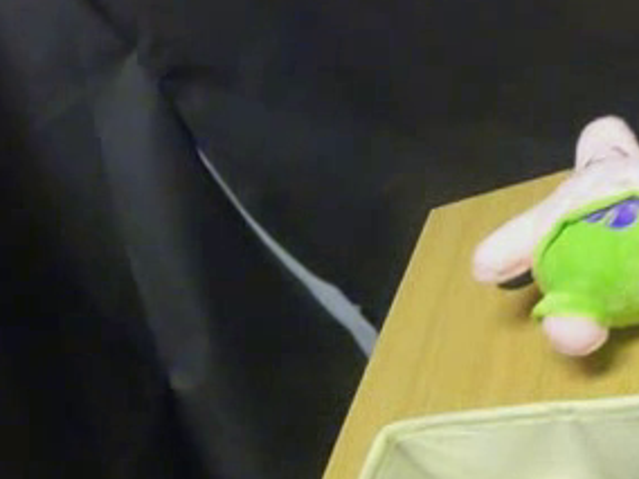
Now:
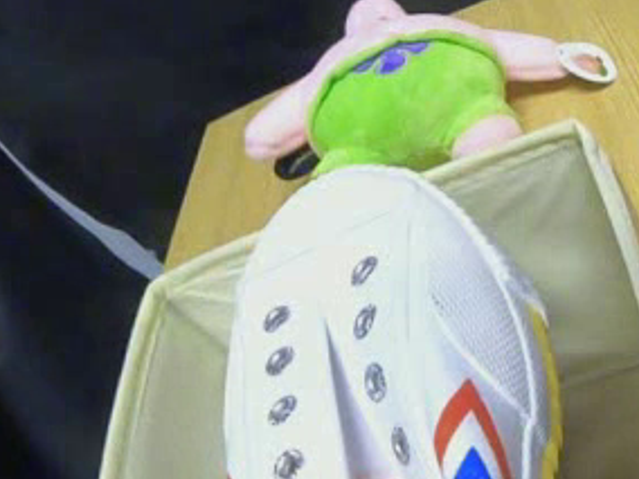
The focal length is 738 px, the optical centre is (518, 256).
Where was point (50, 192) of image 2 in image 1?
[269, 240]
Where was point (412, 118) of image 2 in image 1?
[635, 276]
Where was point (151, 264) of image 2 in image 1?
[362, 327]
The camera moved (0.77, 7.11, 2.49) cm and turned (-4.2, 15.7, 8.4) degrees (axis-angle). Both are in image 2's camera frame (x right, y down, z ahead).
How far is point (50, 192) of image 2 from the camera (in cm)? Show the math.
Match in image 1: (269, 240)
Lens distortion: too large to triangulate
Depth ≈ 86.8 cm
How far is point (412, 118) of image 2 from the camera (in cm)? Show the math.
Match in image 1: (635, 276)
Lens distortion: too large to triangulate
Depth ≈ 43.9 cm
